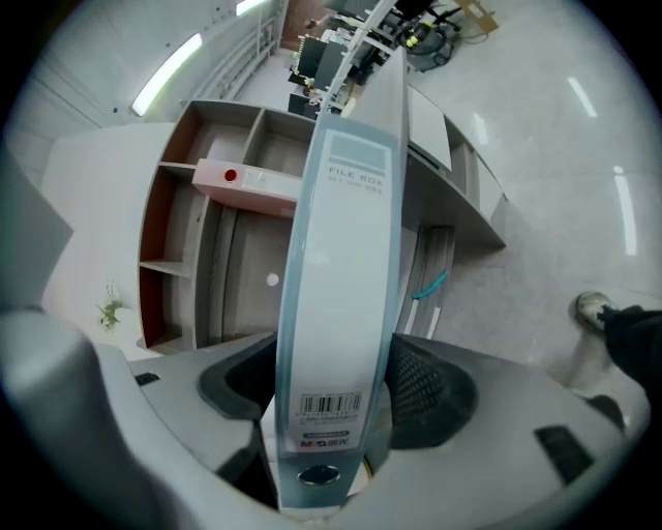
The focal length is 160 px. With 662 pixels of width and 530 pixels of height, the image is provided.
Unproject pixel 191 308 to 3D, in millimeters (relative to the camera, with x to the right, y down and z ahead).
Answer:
(-422, 146, 354)

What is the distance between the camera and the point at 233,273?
0.51 meters

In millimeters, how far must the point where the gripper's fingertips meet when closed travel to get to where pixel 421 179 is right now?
347

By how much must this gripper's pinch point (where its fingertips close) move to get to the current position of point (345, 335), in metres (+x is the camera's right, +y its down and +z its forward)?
(0.012, -0.017, -0.037)

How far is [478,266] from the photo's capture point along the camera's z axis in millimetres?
588

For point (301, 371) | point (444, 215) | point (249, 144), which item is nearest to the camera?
point (301, 371)

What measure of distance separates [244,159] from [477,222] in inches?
28.88

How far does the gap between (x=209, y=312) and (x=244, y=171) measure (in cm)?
50.7

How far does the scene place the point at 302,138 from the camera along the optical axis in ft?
1.66

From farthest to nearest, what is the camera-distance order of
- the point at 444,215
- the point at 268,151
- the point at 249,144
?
the point at 268,151
the point at 444,215
the point at 249,144

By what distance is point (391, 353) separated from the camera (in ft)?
0.25

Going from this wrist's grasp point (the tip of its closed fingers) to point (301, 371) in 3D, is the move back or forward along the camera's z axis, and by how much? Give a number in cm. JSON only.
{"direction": "back", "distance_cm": 4.2}

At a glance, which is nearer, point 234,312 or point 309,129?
point 309,129

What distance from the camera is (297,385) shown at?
0.206 feet

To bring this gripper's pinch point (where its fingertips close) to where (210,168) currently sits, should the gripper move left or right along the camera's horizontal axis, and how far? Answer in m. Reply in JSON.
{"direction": "left", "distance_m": 0.250}

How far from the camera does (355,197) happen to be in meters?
0.08

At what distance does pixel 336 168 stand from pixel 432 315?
626 millimetres

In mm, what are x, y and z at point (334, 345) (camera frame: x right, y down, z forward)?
(0, 40, 68)

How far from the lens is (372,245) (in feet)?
0.25

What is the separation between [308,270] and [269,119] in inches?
24.87

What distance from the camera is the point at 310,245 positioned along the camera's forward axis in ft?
0.23

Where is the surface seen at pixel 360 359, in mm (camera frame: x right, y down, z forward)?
(13, 50, 70)

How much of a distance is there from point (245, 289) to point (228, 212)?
281mm

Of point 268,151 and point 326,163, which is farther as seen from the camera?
point 268,151

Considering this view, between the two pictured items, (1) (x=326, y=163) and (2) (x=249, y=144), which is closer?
(1) (x=326, y=163)

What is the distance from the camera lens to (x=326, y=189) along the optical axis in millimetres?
74

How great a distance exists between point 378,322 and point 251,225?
1.856 feet
